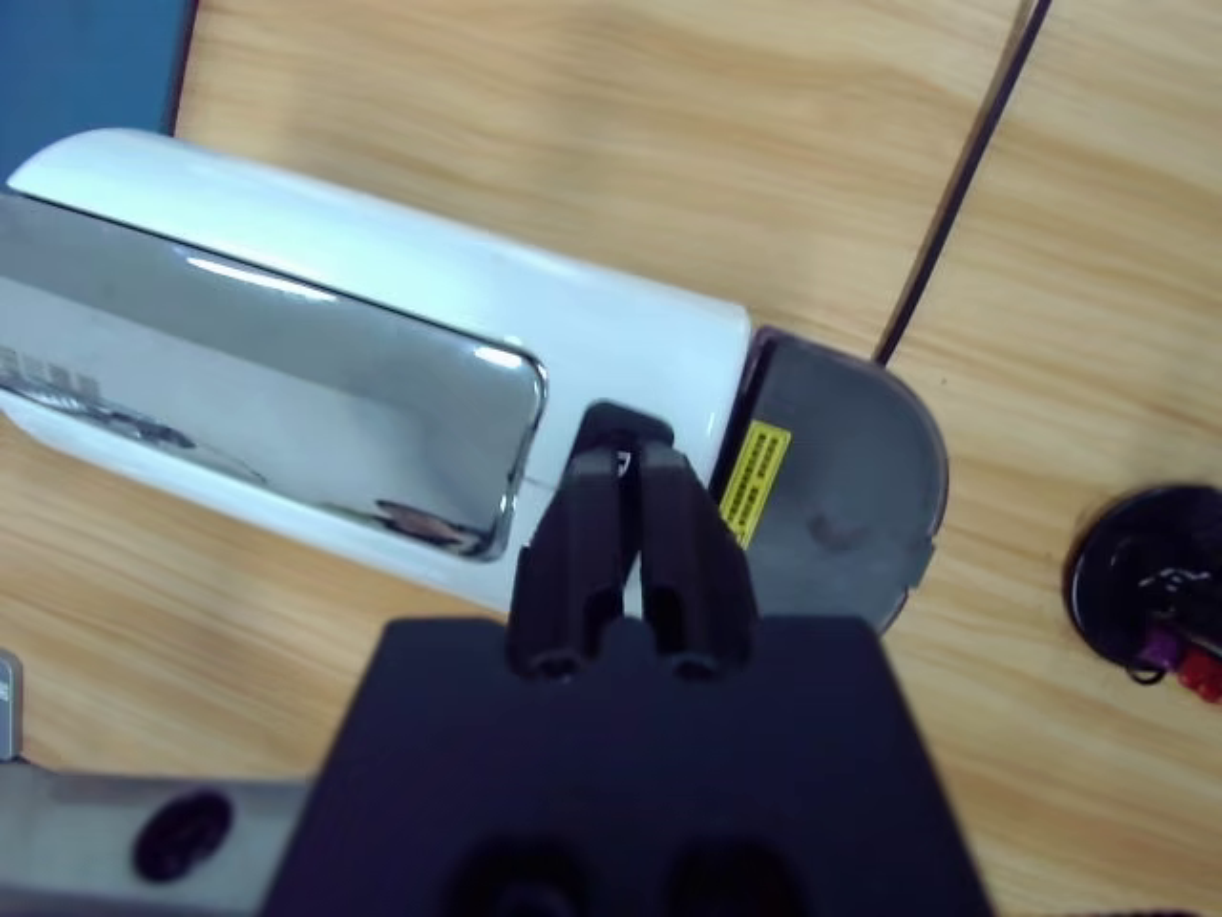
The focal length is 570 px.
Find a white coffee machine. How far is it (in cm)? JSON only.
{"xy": [480, 365], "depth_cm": 12.6}
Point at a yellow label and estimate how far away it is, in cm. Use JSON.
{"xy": [755, 484], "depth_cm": 17.5}
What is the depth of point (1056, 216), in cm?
29.9
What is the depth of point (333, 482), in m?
0.137
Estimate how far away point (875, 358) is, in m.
0.323
